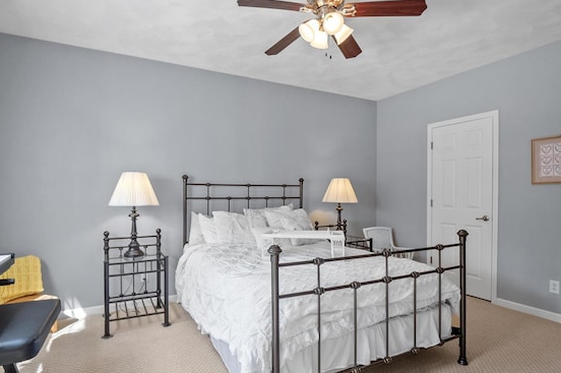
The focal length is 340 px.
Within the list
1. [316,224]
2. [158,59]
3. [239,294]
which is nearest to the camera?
[239,294]

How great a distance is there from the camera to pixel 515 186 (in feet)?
12.1

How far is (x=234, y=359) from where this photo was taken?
2070mm

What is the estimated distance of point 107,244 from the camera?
3.09m

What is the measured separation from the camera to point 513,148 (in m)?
3.70

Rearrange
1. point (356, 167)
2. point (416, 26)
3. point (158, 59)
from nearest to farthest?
point (416, 26)
point (158, 59)
point (356, 167)

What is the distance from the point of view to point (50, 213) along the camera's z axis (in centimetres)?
322

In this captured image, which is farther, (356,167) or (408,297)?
(356,167)

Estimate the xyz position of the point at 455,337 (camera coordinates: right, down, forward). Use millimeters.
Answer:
(1282, 1108, 2523)

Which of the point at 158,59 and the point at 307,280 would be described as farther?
the point at 158,59

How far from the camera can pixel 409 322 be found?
7.65ft

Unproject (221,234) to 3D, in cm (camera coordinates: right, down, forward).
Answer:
(-61, 49, 346)

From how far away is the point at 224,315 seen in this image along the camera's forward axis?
7.20ft

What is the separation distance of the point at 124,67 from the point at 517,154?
4288mm

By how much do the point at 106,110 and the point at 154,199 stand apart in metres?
1.11

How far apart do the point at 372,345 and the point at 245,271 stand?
0.95m

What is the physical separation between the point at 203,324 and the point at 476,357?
82.3 inches

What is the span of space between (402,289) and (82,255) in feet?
9.82

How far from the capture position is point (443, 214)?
4429 millimetres

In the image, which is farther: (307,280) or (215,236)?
(215,236)

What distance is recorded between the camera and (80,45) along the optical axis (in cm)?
330

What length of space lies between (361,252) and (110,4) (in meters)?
2.95

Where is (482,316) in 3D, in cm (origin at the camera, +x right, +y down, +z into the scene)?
(203, 131, 348)
